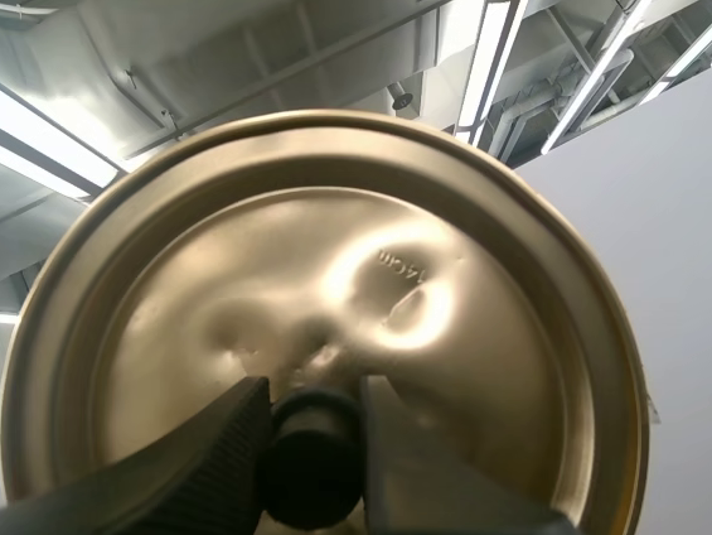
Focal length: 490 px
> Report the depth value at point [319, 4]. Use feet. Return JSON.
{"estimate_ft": 6.2}
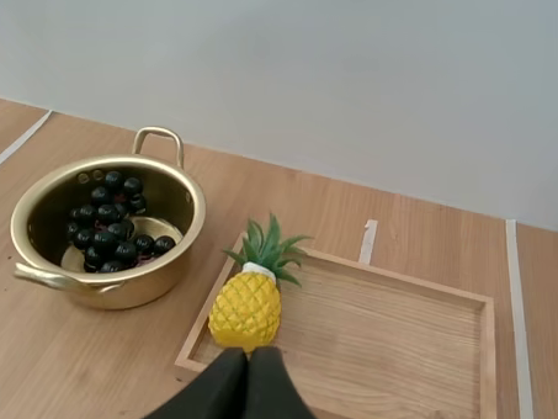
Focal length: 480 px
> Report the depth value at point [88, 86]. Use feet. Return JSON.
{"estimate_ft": 2.0}
